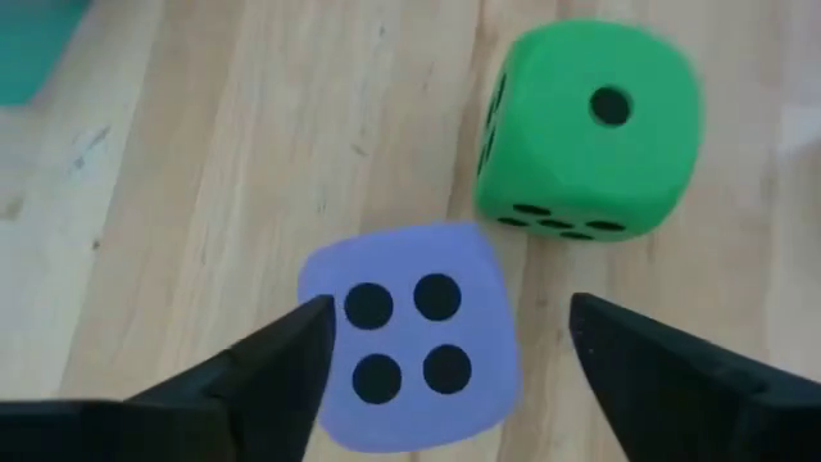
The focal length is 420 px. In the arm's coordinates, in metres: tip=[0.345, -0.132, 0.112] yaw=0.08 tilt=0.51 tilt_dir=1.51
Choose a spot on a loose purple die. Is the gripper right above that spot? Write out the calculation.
Loose purple die: pixel (411, 336)
Where the gripper would land: (435, 306)
Offset right in the picture ≈ -0.008 m
Offset up in the picture ≈ -0.010 m
Picture right, in the arm's axes = (cos(yaw), sin(yaw)) = (cos(0.08), sin(0.08)) = (0.997, 0.080)
Picture up, in the arm's axes = (-sin(yaw), cos(yaw)) = (-0.080, 0.997)
Move = offset right × picture right + offset up × picture up = -0.008 × (0.997, 0.080) + (-0.010) × (-0.080, 0.997) = (-0.007, -0.011) m
New position = tip + move = (0.345, -0.132) + (-0.007, -0.011) = (0.338, -0.143) m
Distance to move = √((-0.007)² + (-0.011)²) = 0.013 m
Lined up (within 0.02 m)? 0.013 < 0.02, so yes
